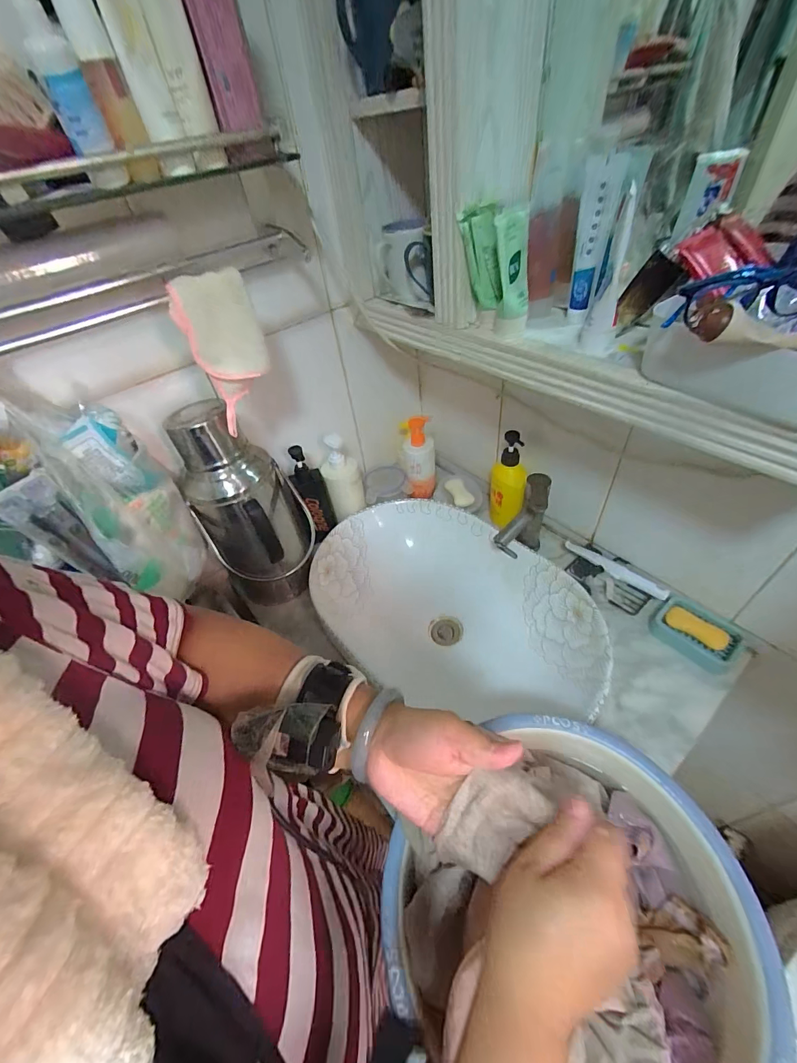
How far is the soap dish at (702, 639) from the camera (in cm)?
66.5
